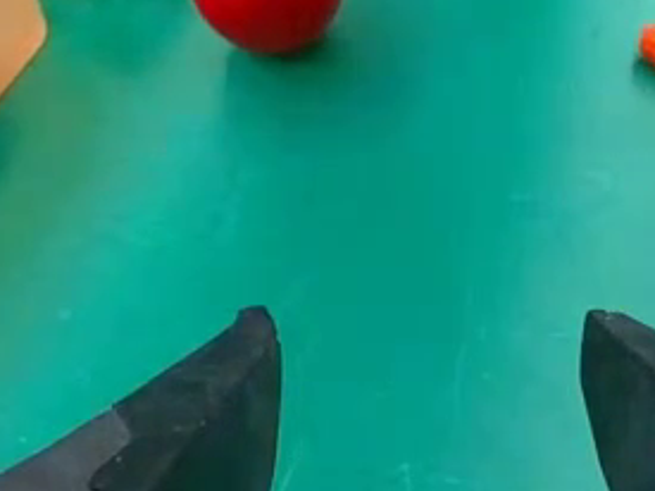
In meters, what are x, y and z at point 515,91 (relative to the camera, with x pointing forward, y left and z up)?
(0.336, -0.084, 0.068)

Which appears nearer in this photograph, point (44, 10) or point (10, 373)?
point (10, 373)

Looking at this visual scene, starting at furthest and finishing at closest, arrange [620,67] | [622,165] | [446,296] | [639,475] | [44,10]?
[44,10], [620,67], [622,165], [446,296], [639,475]

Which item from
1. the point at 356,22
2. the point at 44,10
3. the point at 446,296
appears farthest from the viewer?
the point at 44,10

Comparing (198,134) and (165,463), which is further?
(198,134)

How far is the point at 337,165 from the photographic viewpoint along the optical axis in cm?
32.5

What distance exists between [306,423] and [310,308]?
0.143 ft

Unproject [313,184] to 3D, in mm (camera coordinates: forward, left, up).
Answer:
(321, 6, 25)

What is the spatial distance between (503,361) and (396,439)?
0.152 feet

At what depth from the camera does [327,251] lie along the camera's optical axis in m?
0.303

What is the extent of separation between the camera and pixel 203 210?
32.0cm

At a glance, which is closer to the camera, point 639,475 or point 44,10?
point 639,475

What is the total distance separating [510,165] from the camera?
315 millimetres

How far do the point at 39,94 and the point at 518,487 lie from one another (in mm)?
277

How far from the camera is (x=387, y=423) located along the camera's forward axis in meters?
0.262

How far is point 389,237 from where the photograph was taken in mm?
303

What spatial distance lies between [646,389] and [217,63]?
12.38 inches

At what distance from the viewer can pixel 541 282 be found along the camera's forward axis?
28.4 centimetres

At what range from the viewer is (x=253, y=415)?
0.090 m

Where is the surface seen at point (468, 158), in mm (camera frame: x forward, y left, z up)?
(319, -59, 36)

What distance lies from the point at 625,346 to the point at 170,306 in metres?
0.228

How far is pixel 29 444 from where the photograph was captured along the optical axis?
274mm
